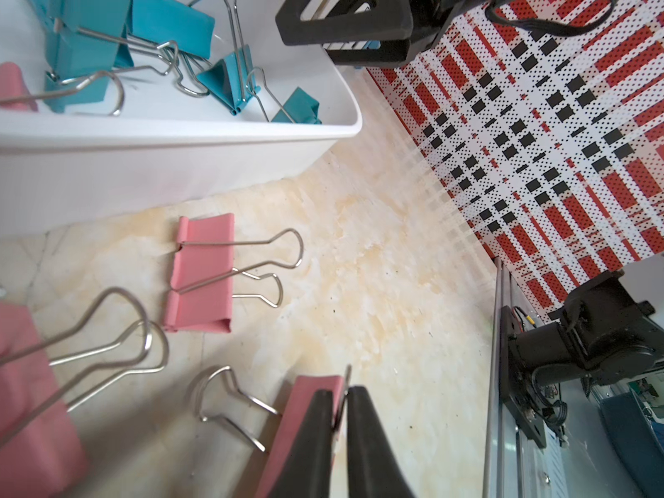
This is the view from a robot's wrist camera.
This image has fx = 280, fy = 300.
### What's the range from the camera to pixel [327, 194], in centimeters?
I'd estimate 25.0 cm.

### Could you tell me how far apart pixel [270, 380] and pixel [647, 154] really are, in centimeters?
Roughly 69.8 cm in a straight line.

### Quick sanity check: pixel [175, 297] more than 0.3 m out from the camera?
no

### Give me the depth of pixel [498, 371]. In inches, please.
It's about 12.7 in away.

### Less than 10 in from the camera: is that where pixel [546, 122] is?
no

